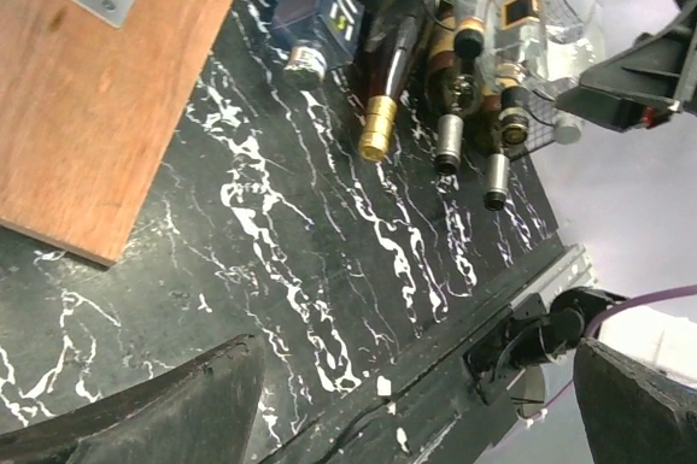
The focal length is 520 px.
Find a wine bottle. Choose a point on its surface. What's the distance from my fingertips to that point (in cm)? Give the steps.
Where the fingertips would meet: pixel (416, 342), depth ≈ 14.9 cm
Wine bottle: pixel (393, 60), depth ≈ 55.6 cm
Ahead = object depth - fingertip depth = 55.6 - 14.9 = 40.7 cm
Right of the fingertips ≈ -3.1 cm
Down from the fingertips ≈ -25.2 cm
Straight-line distance = √(ahead² + right² + down²) = √(40.7² + (-3.1)² + (-25.2)²) = 48.0 cm
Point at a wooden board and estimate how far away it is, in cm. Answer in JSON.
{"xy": [56, 90], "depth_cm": 35.0}
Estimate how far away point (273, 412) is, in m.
0.43
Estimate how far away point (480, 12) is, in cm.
49.6
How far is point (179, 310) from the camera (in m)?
0.39
